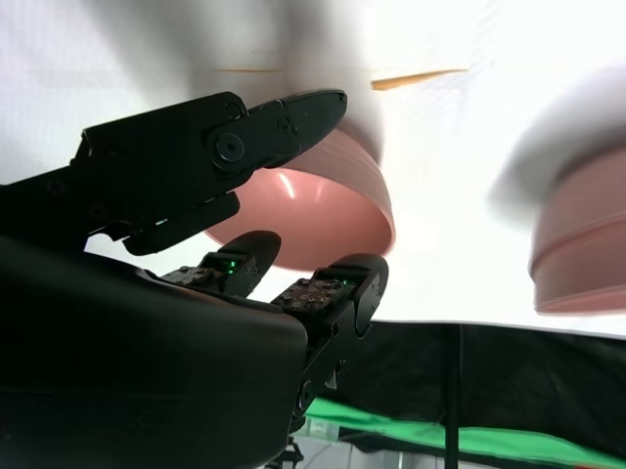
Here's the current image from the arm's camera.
Q: Does the surface at (536, 140) or the surface at (586, 435) sit farther from the camera?
A: The surface at (586, 435).
Q: Find the depth of the surface at (406, 178).
A: Around 25.2cm.
Q: What's the camera depth reading for the surface at (172, 40)?
A: Around 18.7cm.
Q: What distance separates the surface at (235, 174) from the camera?
A: Around 9.6cm.
